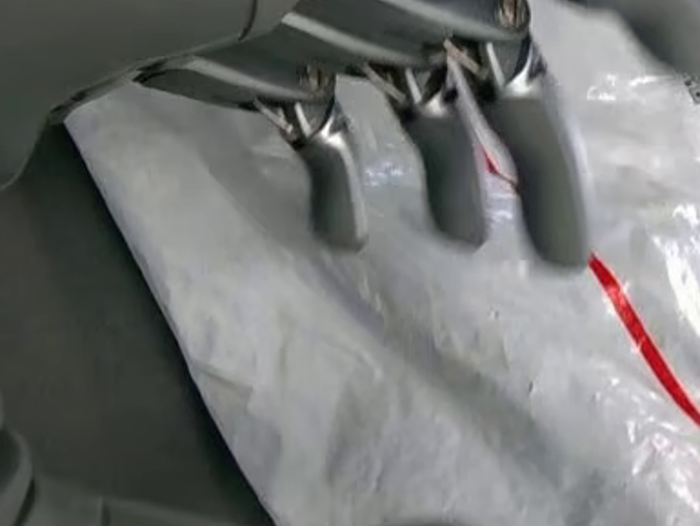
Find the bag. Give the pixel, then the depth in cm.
(x=562, y=403), 16.3 centimeters

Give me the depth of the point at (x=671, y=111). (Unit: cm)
21.6 centimeters

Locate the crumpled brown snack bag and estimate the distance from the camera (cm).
I don't see the crumpled brown snack bag anywhere in the frame.

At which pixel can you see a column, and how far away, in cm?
No column in view, so I can't say.

